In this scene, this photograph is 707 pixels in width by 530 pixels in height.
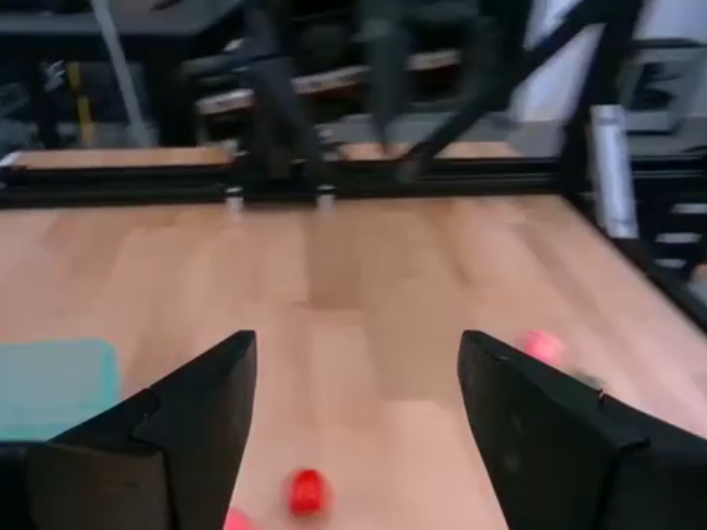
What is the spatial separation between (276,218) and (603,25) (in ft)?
1.309

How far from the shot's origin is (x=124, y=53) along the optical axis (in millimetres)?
759

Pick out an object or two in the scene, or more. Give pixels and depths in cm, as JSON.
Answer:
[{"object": "red fruit", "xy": [307, 489], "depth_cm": 26.3}]

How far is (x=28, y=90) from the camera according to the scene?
6.281 ft

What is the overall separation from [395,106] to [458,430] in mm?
216

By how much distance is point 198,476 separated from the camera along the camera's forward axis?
2.64 inches

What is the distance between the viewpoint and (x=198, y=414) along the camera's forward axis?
6.6cm

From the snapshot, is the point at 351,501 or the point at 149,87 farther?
the point at 149,87

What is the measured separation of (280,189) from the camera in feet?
1.851

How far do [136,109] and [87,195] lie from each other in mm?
328

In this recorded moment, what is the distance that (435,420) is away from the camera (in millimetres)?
329

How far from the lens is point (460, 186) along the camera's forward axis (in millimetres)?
603

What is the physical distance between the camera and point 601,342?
40.4 cm

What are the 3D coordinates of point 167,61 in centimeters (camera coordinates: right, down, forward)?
(-31.2, -34.1, 77.4)

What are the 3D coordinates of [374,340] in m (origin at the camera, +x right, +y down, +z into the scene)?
(0.017, 0.062, 0.389)

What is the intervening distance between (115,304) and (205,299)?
3.10 inches

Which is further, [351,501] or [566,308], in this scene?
[566,308]

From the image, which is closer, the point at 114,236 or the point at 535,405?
the point at 535,405
